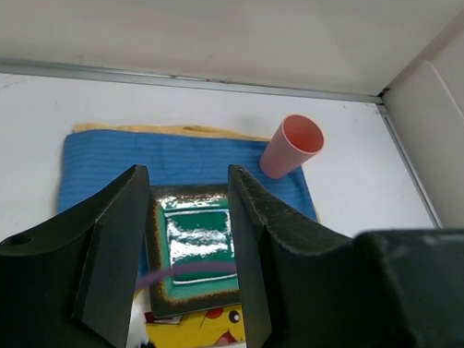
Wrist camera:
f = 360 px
Operator: Hey, how wide's the pink cup seen at x=284, y=145? Use inches. Leave out the unit.
Robot: 2.8
Operator: how long is the thing, the pink cup seen at x=284, y=145
Use inches. Leave out the unit.
Robot: 5.4
